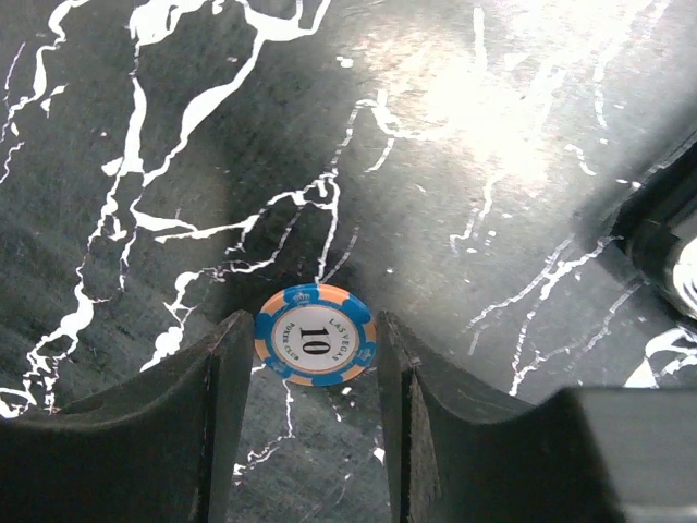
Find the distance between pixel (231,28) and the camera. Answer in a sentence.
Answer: The camera is separated from pixel (231,28) by 0.141 m.
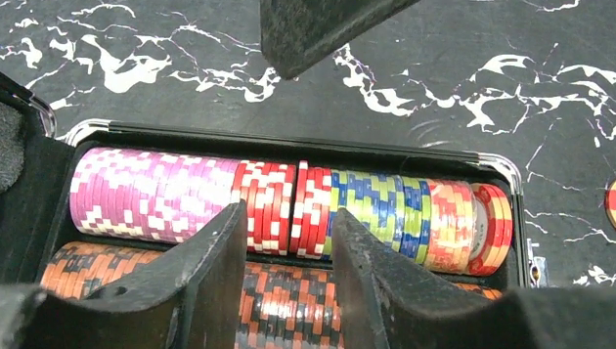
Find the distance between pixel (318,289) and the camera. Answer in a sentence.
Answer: The camera is separated from pixel (318,289) by 0.162 m.
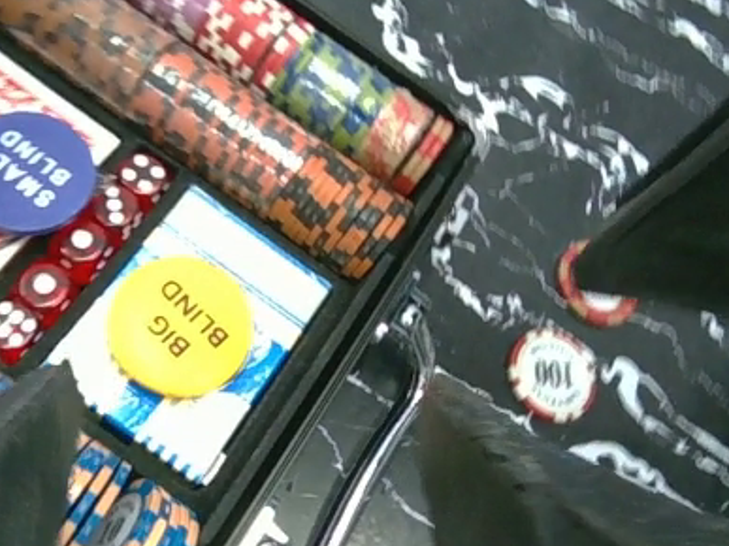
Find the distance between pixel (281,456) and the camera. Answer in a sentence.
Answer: The camera is separated from pixel (281,456) by 0.266 m.
